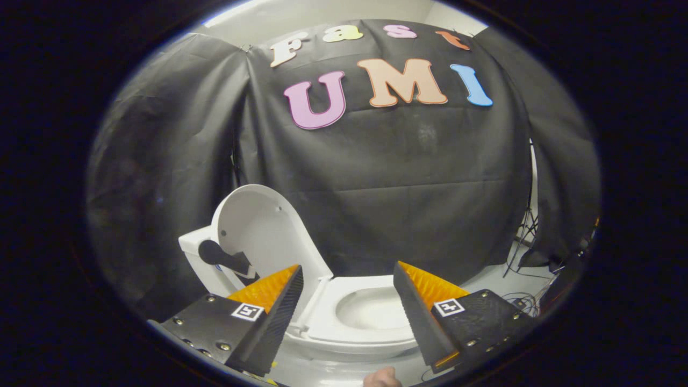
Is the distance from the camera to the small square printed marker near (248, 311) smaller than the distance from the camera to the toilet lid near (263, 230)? Yes.
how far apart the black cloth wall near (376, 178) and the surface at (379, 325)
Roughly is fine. 60 centimeters.
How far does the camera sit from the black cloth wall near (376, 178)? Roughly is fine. 69 centimeters.
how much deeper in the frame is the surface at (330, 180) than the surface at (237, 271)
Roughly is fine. 48 centimeters.
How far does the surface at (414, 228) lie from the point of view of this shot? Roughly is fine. 69 centimeters.
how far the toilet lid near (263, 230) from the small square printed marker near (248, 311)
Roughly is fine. 38 centimeters.
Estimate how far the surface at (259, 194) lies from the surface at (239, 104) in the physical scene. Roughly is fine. 63 centimeters.
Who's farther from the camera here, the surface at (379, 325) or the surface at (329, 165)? The surface at (329, 165).
